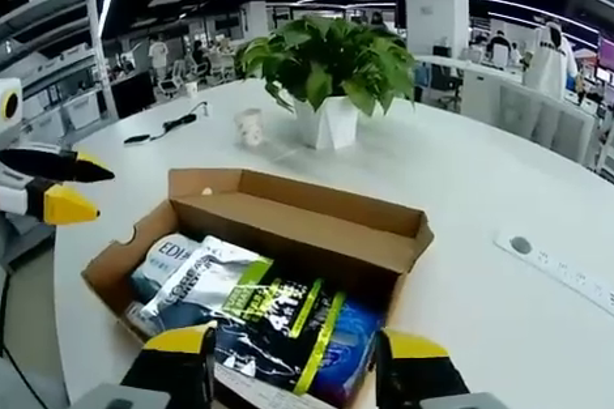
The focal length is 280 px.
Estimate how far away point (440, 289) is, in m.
0.283
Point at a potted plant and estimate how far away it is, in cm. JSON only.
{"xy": [340, 68], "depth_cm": 48.8}
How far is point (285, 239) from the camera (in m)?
0.257
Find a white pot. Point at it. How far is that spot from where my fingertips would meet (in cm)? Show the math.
Where the fingertips would meet: pixel (316, 316), depth ≈ 12.8 cm
White pot: pixel (328, 128), depth ≈ 57.8 cm
Ahead = object depth - fingertip depth = 57.8 - 12.8 = 45.0 cm
Right of the fingertips ≈ 6.4 cm
Down from the fingertips ≈ -21.9 cm
Straight-line distance = sqrt(ahead^2 + right^2 + down^2) = sqrt(45.0^2 + 6.4^2 + (-21.9)^2) = 50.5 cm
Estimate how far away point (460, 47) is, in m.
3.977
